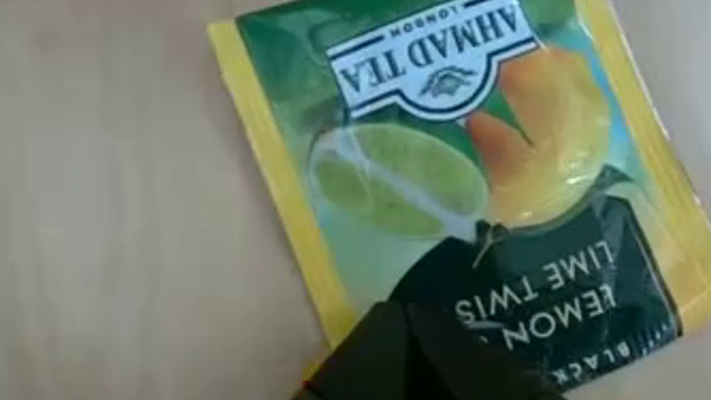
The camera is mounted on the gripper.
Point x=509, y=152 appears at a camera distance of 4.3 inches.
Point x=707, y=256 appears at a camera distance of 4.4 inches.
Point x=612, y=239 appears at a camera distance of 4.3 inches.
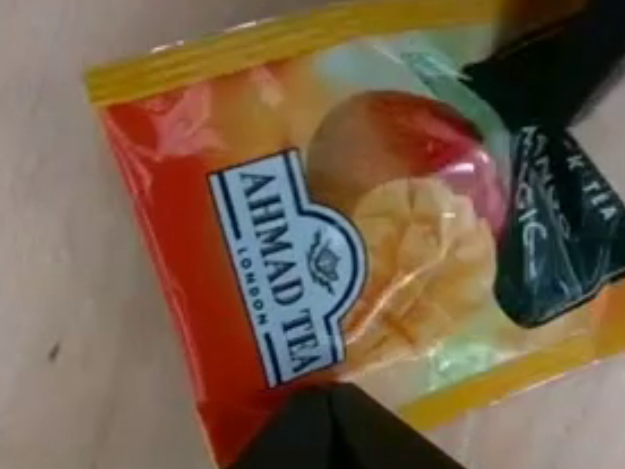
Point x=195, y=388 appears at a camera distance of 3.7 inches.
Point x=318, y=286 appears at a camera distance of 3.8 inches.
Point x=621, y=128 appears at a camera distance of 4.8 inches.
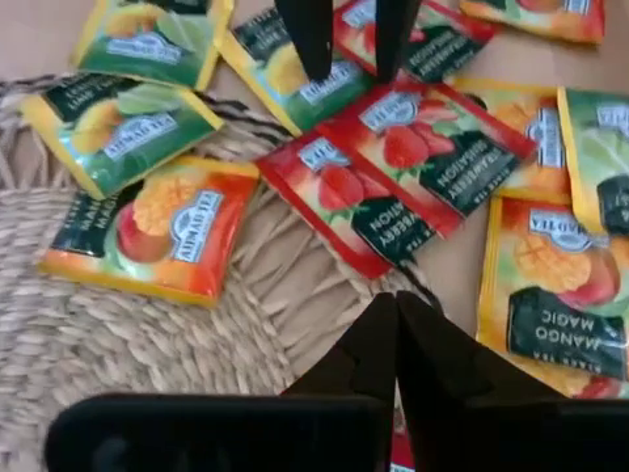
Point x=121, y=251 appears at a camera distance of 7.1 inches.
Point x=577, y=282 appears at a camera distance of 5.9 inches.
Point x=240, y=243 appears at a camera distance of 7.2 inches.
